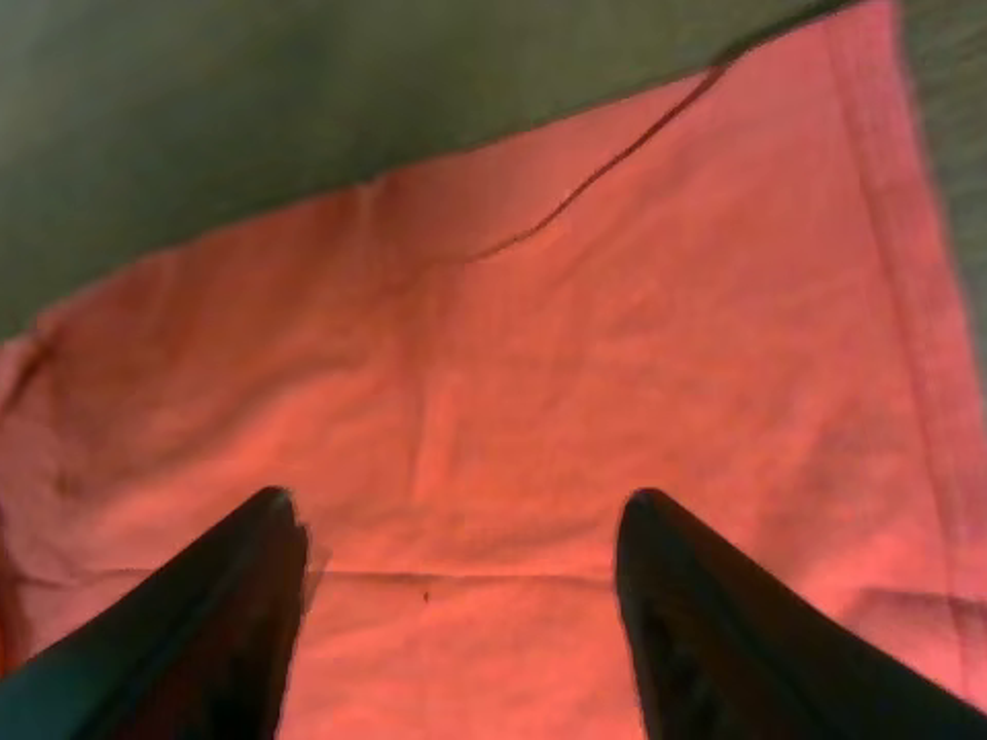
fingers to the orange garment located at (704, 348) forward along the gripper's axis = 10.9 cm.
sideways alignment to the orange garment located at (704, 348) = Right 7.1 cm.
